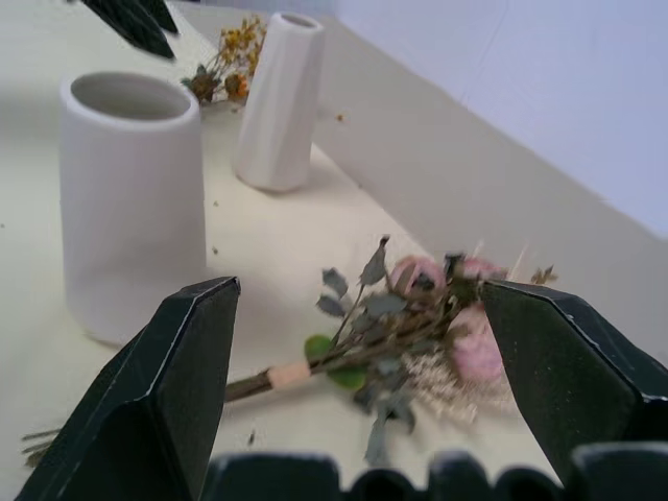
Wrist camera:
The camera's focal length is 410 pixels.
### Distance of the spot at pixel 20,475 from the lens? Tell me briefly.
The depth is 18.6 centimeters.

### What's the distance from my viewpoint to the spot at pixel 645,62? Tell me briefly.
It's 52.6 centimeters away.

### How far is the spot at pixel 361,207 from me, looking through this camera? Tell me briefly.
Approximately 44.7 centimeters.

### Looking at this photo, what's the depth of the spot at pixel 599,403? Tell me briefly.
Around 6.3 centimeters.

